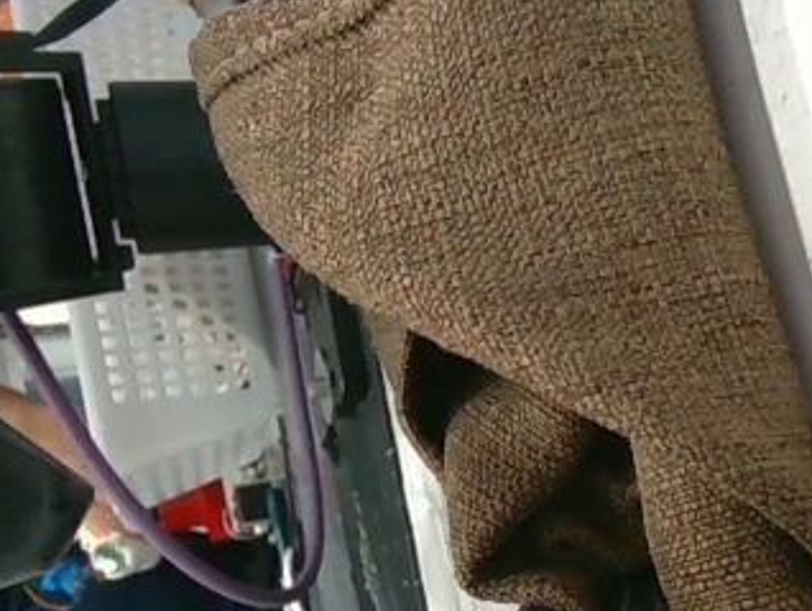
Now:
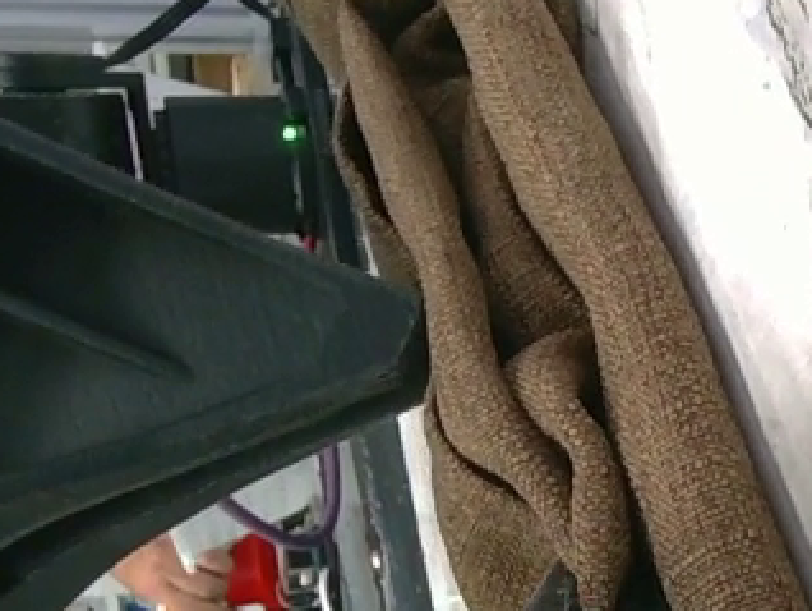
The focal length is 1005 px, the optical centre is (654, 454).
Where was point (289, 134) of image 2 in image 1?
hidden
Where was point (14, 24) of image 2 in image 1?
out of view
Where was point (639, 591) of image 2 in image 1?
on the gripper
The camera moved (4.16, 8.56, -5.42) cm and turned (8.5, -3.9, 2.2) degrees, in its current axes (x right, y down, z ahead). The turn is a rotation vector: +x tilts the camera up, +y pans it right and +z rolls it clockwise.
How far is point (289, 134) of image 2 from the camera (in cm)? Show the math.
In image 1: hidden, so can't triangulate
Estimated depth ≈ 43.9 cm
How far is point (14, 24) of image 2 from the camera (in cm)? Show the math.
In image 1: out of view, so can't triangulate
Estimated depth ≈ 67.5 cm
